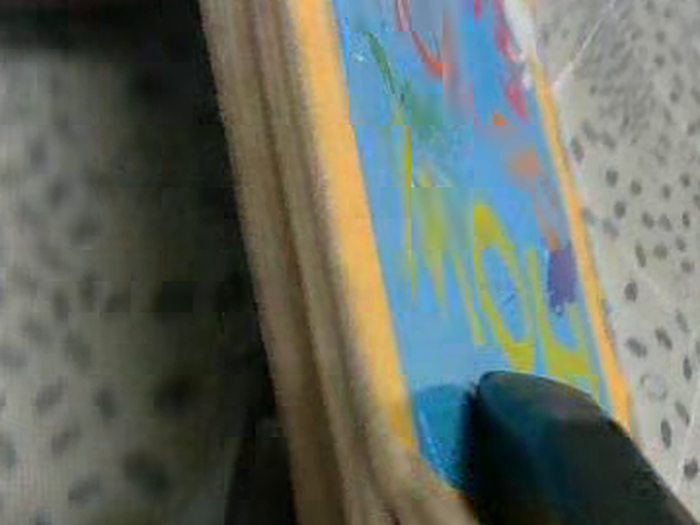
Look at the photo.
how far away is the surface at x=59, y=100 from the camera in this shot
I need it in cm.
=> 10.4 cm
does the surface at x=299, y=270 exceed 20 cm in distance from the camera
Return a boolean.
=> False
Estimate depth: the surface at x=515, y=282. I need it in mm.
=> 132 mm
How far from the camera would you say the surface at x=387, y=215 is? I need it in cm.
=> 8.9 cm
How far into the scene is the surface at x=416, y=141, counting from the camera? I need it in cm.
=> 10.9 cm
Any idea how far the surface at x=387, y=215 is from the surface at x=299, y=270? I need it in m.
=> 0.016 m
